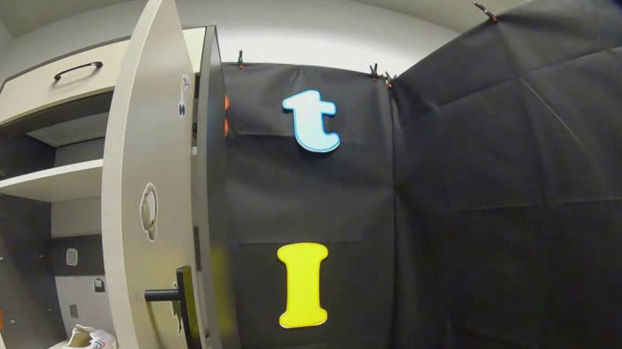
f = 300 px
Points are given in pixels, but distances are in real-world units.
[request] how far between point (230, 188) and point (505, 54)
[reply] around 94.6 centimeters
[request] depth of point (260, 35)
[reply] around 126.4 centimeters
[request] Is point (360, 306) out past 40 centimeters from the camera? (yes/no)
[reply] yes
